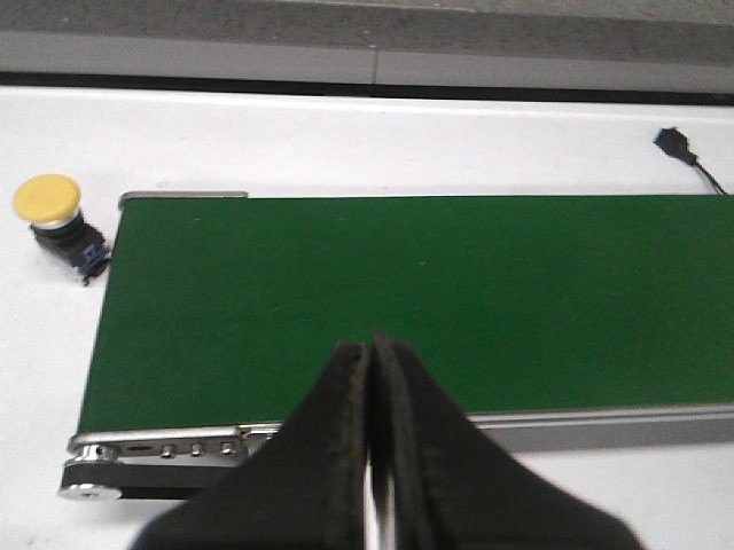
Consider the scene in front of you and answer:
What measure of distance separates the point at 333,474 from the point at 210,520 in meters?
0.02

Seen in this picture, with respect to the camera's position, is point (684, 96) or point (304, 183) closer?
point (304, 183)

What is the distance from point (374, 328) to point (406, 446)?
24.1cm

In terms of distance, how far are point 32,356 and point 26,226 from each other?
0.358ft

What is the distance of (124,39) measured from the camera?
1.551 feet

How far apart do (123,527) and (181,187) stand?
9.68 inches

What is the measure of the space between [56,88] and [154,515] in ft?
1.25

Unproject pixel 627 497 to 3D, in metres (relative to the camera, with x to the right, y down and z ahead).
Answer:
(0.157, 0.150, 0.343)

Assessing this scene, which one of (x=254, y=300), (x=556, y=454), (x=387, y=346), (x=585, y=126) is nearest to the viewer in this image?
(x=387, y=346)

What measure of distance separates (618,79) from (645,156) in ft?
0.27

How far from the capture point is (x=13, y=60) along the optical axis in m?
0.49

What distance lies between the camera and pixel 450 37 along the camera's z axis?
0.48 metres

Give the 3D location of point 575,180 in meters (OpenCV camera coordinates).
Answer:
(0.182, -0.061, 0.495)

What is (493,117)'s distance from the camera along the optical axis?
21.02 inches

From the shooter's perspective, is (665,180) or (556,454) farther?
(665,180)

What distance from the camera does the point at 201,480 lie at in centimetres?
27.4

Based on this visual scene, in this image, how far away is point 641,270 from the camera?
1.176ft

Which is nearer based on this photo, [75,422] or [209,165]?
[75,422]

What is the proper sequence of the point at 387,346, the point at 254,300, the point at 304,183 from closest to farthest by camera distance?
the point at 387,346, the point at 254,300, the point at 304,183

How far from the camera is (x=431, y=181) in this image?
480mm

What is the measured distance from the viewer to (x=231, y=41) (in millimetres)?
479

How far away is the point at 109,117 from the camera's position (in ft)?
1.60

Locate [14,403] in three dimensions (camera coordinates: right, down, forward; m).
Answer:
(-0.212, 0.092, 0.339)
